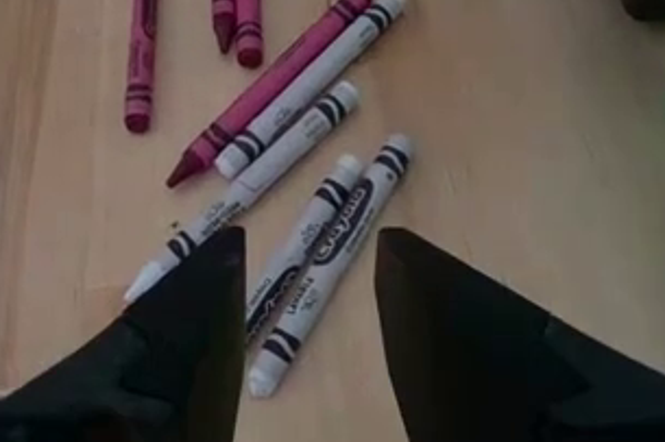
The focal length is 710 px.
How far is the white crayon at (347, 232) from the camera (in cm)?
19.8
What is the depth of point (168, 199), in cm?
21.6
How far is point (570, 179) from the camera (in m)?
0.196
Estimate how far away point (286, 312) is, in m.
0.186
